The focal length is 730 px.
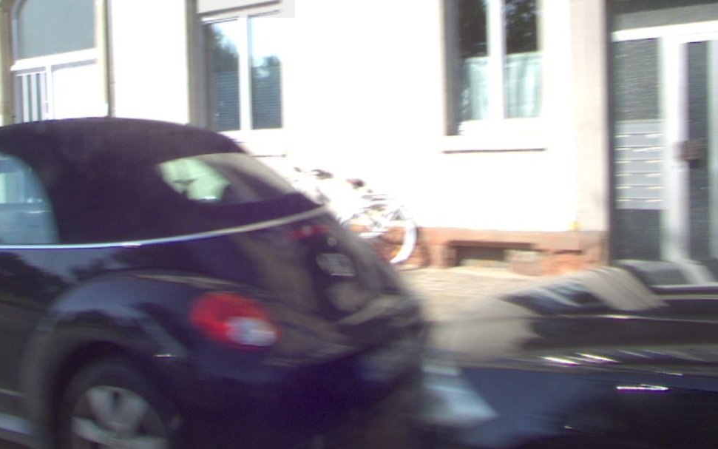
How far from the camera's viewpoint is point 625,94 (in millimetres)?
6615

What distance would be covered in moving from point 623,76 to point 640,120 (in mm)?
400

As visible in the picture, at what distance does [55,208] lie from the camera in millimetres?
2882

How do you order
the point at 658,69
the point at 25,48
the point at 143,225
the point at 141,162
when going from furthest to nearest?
the point at 25,48, the point at 658,69, the point at 141,162, the point at 143,225

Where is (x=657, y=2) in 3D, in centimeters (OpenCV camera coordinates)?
(255, -184, 642)

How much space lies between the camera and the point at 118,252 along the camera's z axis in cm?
268

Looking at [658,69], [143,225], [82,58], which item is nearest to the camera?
[143,225]

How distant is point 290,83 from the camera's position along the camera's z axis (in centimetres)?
781

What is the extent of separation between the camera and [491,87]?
284 inches

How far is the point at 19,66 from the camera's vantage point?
1020cm

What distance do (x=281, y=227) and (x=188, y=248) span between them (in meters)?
0.44

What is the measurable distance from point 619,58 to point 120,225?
17.3ft

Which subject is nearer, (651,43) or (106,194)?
(106,194)

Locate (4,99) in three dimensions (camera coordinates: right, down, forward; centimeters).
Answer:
(-528, -178, 1023)

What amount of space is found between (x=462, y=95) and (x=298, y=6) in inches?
79.1

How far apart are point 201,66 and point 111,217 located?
621 cm

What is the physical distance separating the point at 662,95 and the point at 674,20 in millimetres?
618

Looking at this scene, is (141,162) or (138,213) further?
(141,162)

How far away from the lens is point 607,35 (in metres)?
6.61

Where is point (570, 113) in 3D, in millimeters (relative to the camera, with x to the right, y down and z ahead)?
(1845, -951, 6572)

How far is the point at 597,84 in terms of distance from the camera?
21.4 feet

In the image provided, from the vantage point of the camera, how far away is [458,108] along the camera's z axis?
7.34m

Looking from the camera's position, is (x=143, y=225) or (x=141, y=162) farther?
(x=141, y=162)
